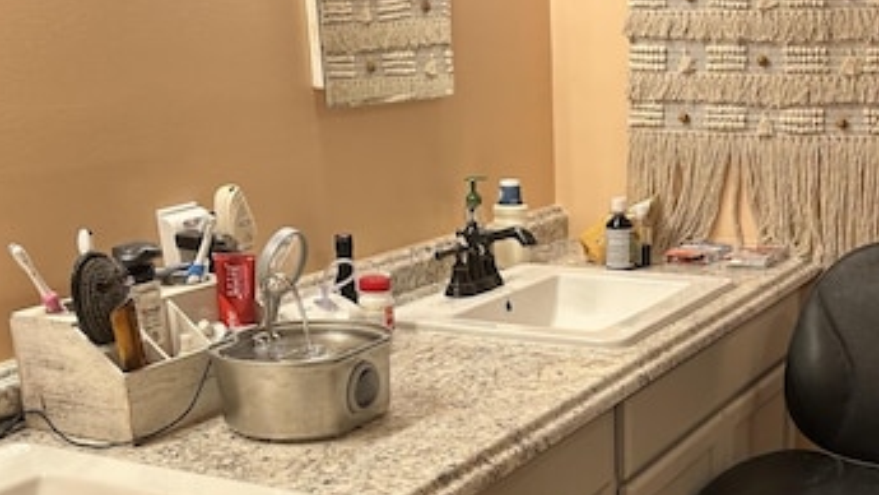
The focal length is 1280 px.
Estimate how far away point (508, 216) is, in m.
2.67
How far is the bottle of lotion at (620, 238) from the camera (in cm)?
268.2
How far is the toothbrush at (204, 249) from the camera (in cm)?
184.0
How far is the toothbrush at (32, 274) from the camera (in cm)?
166.0
